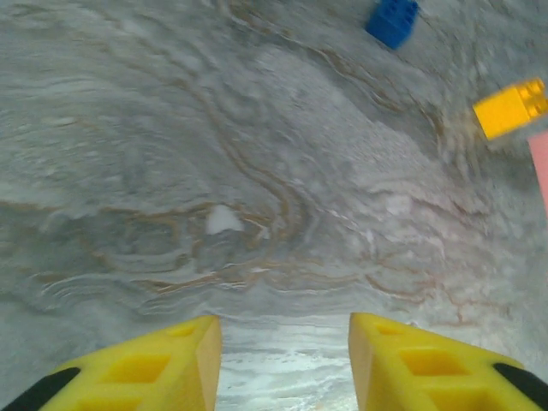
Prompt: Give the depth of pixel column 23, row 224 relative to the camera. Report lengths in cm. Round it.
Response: 17 cm

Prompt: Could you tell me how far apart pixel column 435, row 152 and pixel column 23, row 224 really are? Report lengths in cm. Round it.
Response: 29 cm

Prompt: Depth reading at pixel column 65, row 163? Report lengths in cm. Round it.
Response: 18 cm

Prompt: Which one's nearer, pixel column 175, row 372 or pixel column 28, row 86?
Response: pixel column 175, row 372

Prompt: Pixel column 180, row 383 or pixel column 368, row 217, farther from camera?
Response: pixel column 368, row 217

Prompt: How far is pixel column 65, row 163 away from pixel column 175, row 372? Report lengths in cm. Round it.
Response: 16 cm

